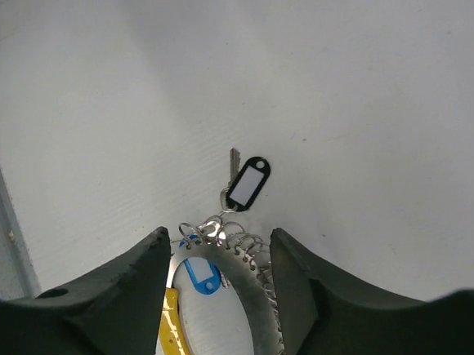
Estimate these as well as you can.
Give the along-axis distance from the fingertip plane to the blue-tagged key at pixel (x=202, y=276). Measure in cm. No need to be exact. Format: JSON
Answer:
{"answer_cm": 3}
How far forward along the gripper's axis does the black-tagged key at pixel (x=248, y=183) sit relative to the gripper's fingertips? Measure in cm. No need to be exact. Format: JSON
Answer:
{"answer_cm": 9}
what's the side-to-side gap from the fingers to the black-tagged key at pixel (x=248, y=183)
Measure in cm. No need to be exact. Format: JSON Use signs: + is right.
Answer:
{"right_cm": 2}
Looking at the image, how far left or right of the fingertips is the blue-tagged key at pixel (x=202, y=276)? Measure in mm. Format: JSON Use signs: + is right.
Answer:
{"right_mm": -15}
